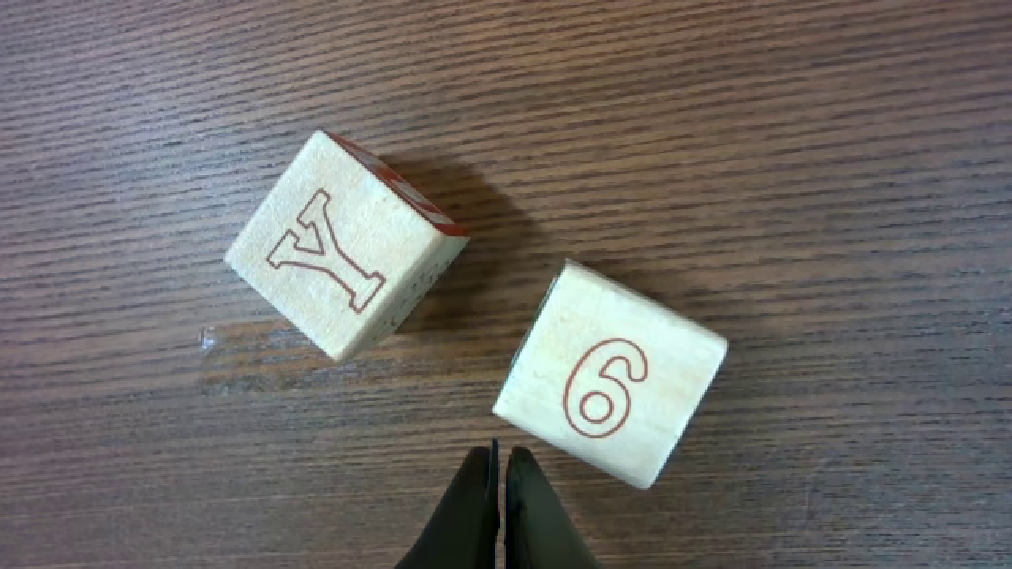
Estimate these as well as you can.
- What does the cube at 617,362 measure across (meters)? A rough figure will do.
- 0.03 m
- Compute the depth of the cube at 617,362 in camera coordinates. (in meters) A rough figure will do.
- 0.08 m
